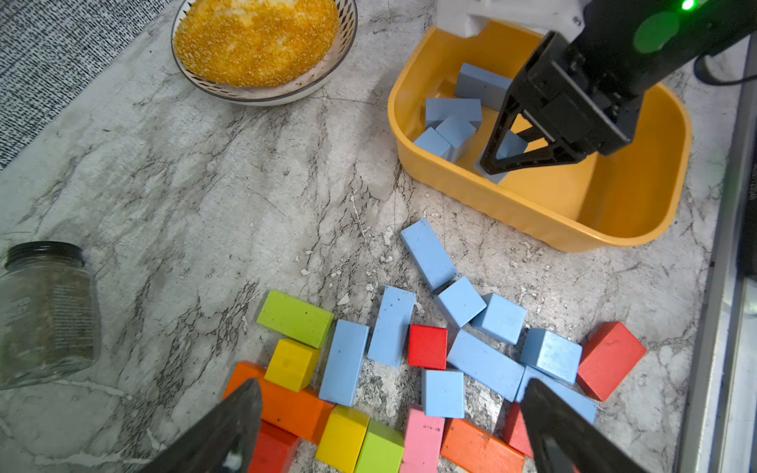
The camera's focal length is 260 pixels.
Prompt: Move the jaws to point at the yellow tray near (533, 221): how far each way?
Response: right: 12.3 cm; up: 0.1 cm

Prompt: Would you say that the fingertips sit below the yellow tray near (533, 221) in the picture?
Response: yes

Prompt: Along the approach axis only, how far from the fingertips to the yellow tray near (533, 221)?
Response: about 14.3 cm

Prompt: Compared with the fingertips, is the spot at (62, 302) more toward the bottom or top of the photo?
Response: top

